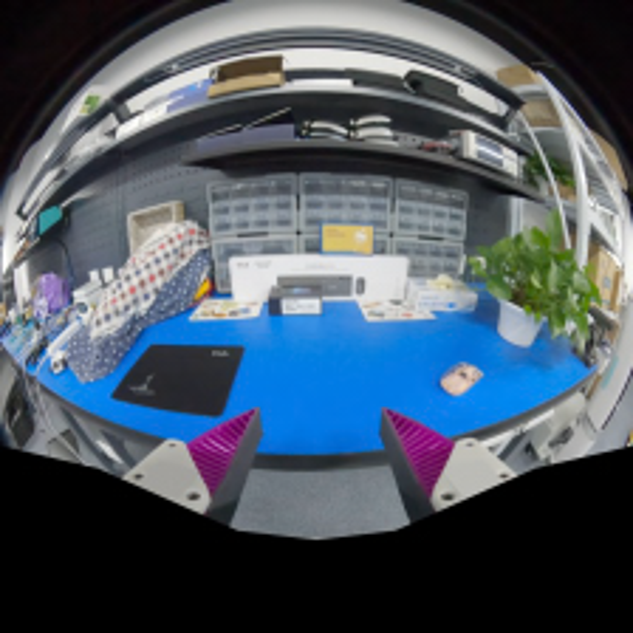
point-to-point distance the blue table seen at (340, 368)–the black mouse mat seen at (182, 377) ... 30.9 centimetres
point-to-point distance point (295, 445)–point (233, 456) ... 23.8 centimetres
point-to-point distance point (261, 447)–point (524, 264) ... 73.3 centimetres
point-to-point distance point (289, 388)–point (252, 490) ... 87.7 centimetres
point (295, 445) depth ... 30.5 centimetres
